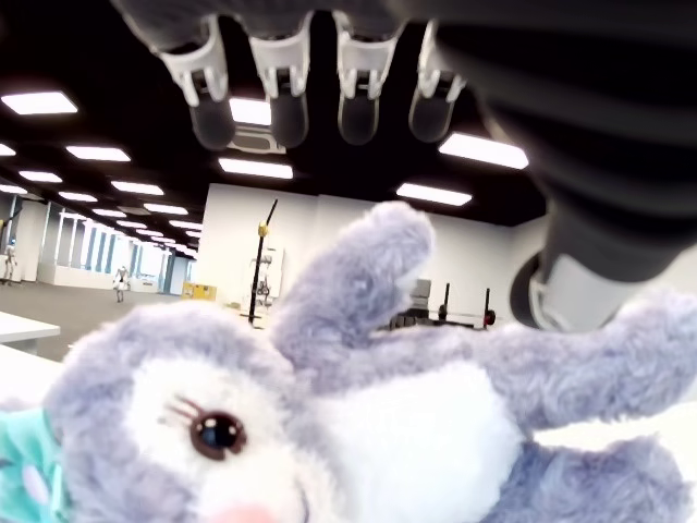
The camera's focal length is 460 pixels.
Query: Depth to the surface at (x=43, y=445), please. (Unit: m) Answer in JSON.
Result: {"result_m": 0.099}
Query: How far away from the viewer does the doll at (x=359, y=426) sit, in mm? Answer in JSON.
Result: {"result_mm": 140}
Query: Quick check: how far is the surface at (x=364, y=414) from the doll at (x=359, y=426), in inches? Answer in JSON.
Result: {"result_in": 0.2}
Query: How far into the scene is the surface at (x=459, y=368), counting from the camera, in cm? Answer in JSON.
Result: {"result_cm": 16.6}
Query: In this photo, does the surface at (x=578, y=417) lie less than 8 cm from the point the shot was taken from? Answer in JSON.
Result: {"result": false}
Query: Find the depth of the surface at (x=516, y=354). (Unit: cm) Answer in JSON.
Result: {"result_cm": 16.3}
